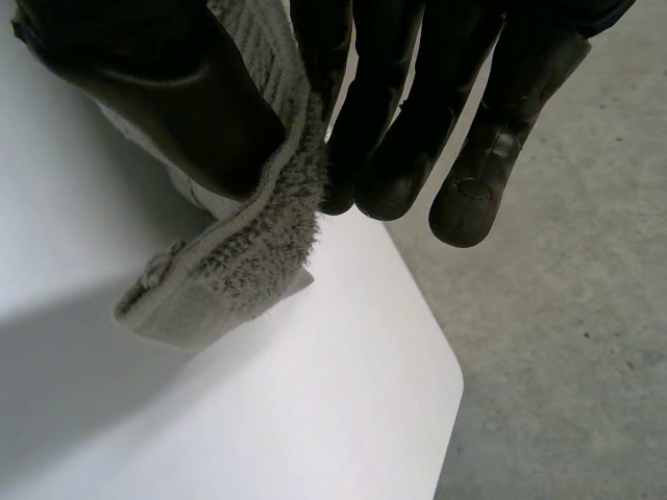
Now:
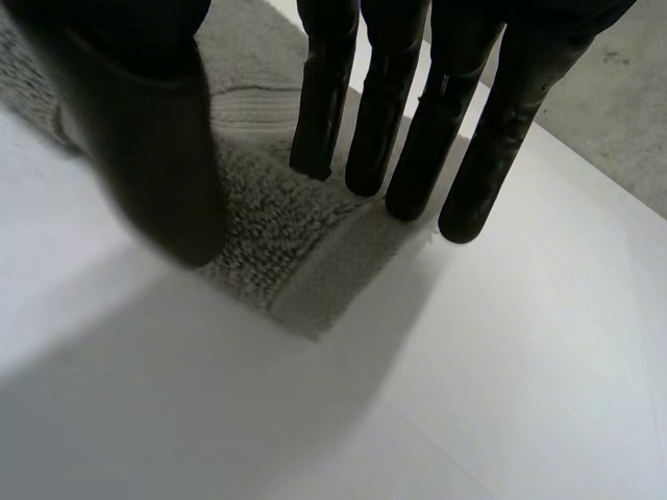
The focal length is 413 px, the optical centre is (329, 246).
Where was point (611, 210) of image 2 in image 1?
[417, 341]
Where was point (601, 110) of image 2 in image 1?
[441, 267]
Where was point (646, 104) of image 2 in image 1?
[467, 276]
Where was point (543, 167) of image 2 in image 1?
[383, 296]
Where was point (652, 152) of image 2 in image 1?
[461, 308]
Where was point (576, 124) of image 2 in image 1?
[424, 268]
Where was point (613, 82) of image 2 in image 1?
[453, 252]
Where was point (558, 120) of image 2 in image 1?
[414, 259]
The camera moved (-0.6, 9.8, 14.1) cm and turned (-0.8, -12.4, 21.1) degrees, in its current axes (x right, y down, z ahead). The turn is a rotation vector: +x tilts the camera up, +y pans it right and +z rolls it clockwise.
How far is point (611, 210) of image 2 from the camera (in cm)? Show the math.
Match in image 1: (417, 341)
Lens distortion: small
Without the rotation = (417, 341) rotated by (0.8, 12.4, -21.1) degrees = (545, 284)
Shift in y = 284 - 210 = 74 px
Pixels from centre = 284 - 246 = 38 px
Depth = (focal length * move down - pixels from centre * move ahead) / shift = (413 * 9.8 - 38 * 14.1) / 74 = (4047.4 - 535.8) / 74 = 3511.6 / 74 = 47.5 cm
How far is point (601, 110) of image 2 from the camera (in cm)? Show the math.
Match in image 1: (441, 267)
Lens distortion: small
Without the rotation = (441, 267) rotated by (0.8, 12.4, -21.1) degrees = (542, 200)
Shift in y = 200 - 110 = 90 px
Pixels from centre = 200 - 246 = -46 px
Depth = (focal length * move down - pixels from centre * move ahead) / shift = (413 * 9.8 - (-46) * 14.1) / 90 = (4047.4 - (-648.6)) / 90 = 4696 / 90 = 52.2 cm
